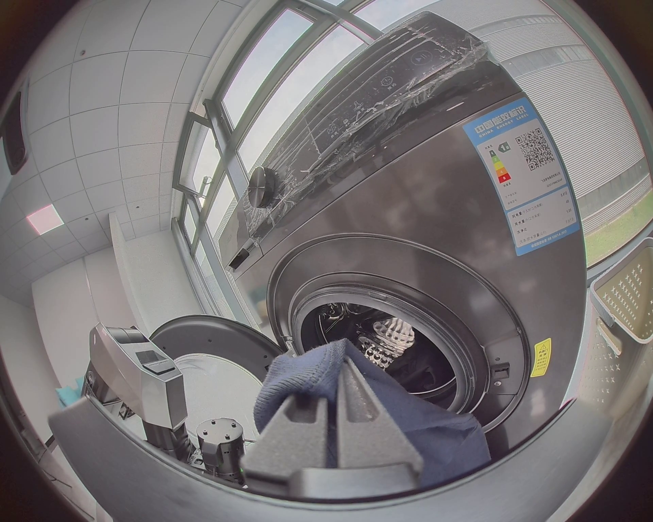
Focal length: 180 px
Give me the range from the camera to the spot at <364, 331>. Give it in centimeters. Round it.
60cm
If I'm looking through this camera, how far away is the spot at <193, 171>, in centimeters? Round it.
215cm
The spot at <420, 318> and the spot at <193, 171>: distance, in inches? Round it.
129in
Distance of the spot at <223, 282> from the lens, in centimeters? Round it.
235cm
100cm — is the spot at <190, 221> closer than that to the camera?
no
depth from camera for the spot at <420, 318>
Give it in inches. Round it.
7in
